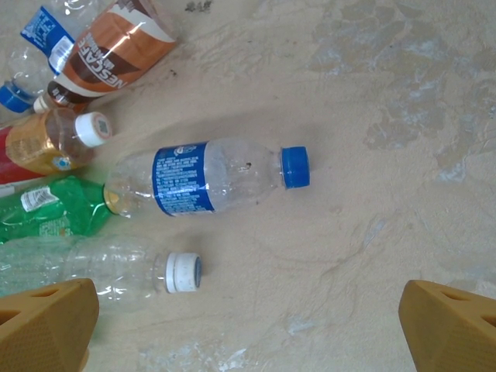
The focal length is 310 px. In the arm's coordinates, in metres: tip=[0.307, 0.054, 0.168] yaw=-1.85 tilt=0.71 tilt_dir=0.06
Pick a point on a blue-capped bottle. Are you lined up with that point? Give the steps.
Blue-capped bottle: at (205, 178)
Going straight down, the gripper lands at: (304, 263)
Error right in the image ≈ -0.060 m
Error up in the image ≈ 0.060 m
Image right, in the arm's axes = (cos(yaw), sin(yaw)) = (cos(-1.85), sin(-1.85)) = (-0.276, -0.961)
Image up, in the arm's axes = (-sin(yaw), cos(yaw)) = (0.961, -0.276)
Move = error right × image right + error up × image up = -0.060 × (-0.276, -0.961) + 0.060 × (0.961, -0.276) = (0.074, 0.041) m
New position = tip + move = (0.307, 0.054) + (0.074, 0.041) = (0.381, 0.095) m
Length of the move = √(0.074² + 0.041²) = 0.085 m
Lined up (within 0.02 m)? 0.085 ≥ 0.02, so no
